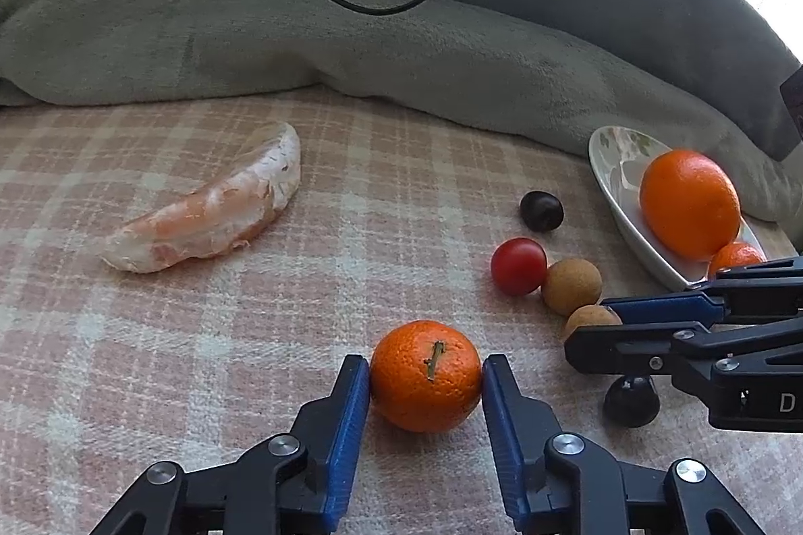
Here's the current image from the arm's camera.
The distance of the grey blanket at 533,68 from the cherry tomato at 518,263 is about 15 centimetres.
